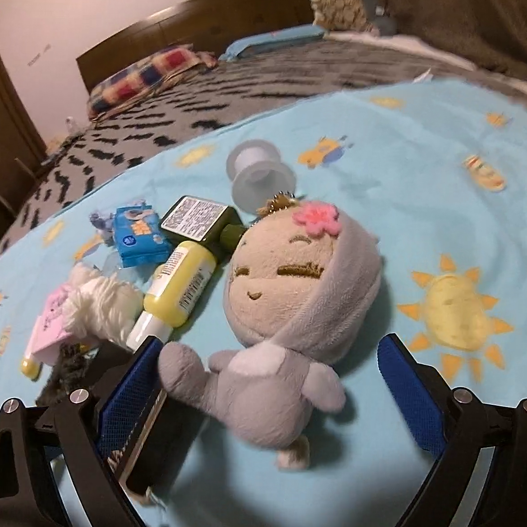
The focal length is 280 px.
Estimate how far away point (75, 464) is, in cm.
3.9
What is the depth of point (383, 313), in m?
0.128
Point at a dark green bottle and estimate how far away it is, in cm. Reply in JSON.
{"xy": [213, 224], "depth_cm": 18.9}
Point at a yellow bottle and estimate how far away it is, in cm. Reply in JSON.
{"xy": [180, 281], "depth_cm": 16.5}
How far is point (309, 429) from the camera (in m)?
0.104
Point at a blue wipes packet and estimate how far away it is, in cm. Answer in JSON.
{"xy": [140, 242], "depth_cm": 20.8}
